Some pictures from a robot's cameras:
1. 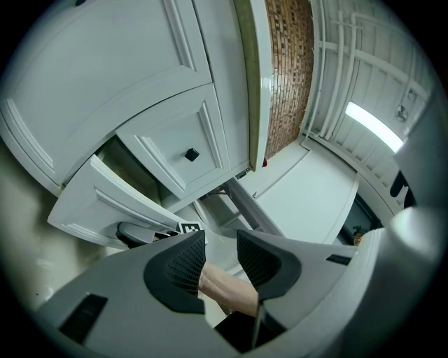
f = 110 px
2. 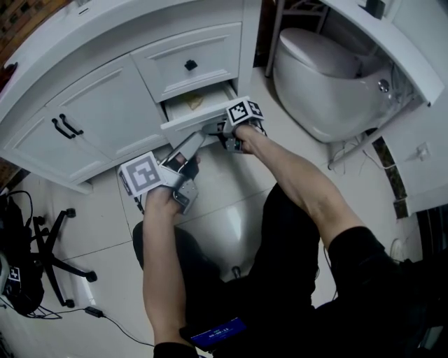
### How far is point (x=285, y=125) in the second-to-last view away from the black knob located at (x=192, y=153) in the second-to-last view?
154.9 cm.

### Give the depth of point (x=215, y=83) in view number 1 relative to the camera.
17.7 cm.

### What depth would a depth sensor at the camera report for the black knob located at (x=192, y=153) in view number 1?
24.9 cm.

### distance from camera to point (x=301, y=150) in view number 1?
160.9 cm.

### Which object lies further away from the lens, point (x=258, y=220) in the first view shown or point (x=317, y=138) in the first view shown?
Point (x=317, y=138) in the first view shown.

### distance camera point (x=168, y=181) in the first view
27.6 cm.

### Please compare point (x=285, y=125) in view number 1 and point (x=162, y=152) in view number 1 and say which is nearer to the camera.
Point (x=162, y=152) in view number 1.

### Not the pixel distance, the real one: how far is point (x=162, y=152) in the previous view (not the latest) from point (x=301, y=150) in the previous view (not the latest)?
211.3 cm.

